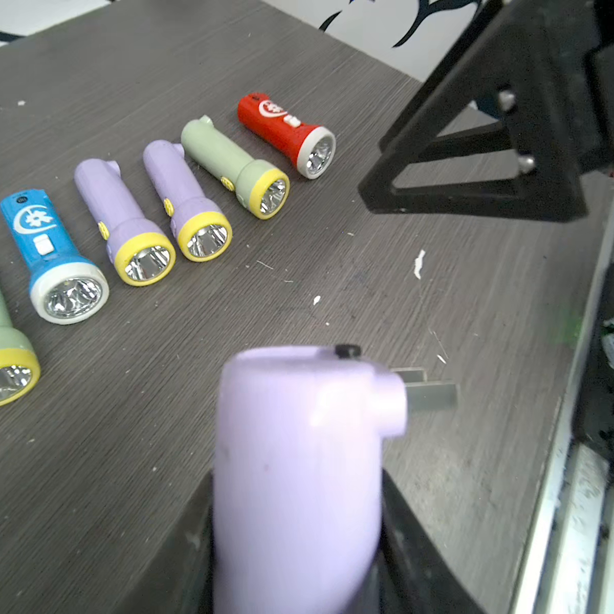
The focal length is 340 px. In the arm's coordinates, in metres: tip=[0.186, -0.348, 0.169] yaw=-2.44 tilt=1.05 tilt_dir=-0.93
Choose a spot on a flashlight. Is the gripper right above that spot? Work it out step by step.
Flashlight: pixel (299, 468)
Spot straight below the gripper: (290, 489)
Offset right in the picture ≈ -0.003 m
Offset up in the picture ≈ 0.000 m
Picture right, in the arm's axes = (cos(yaw), sin(yaw)) = (cos(-2.44), sin(-2.44)) = (-0.764, -0.645)
Picture up, in the arm's axes = (-sin(yaw), cos(yaw)) = (0.645, -0.764)
Move = offset right × picture right + offset up × picture up = -0.003 × (-0.764, -0.645) + 0.000 × (0.645, -0.764) = (0.002, 0.002) m
New position = tip + move = (0.186, -0.348) + (0.002, 0.002) = (0.188, -0.346) m
Length of the move = √(0.002² + 0.002²) = 0.003 m
Lined up (within 0.02 m)? 0.003 < 0.02, so yes
